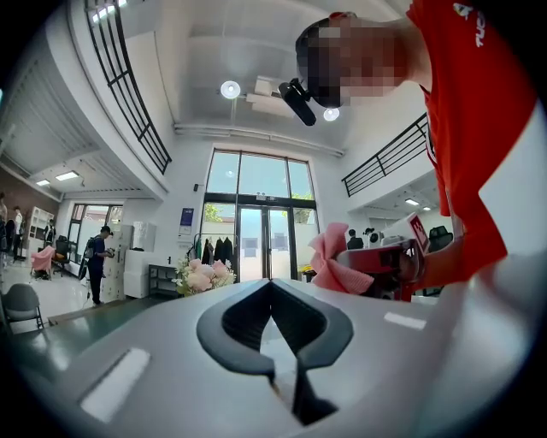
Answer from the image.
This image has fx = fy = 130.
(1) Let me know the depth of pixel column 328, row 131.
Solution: Roughly 439.0 cm.
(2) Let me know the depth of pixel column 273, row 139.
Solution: Roughly 410.9 cm.
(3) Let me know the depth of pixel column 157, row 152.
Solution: Roughly 254.1 cm.
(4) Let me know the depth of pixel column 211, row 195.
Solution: Roughly 347.4 cm.
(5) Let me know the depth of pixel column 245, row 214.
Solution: Roughly 364.9 cm.
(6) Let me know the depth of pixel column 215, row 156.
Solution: Roughly 393.6 cm.
